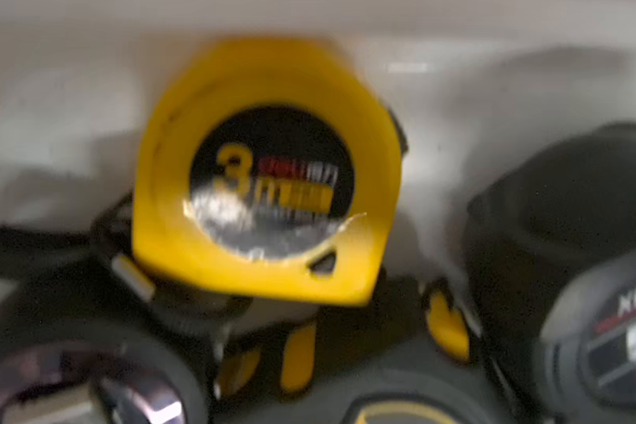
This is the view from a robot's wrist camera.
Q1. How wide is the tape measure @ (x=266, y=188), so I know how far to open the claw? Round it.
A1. It measures about 5 cm.

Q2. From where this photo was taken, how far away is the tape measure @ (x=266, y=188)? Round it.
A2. Maybe 11 cm.

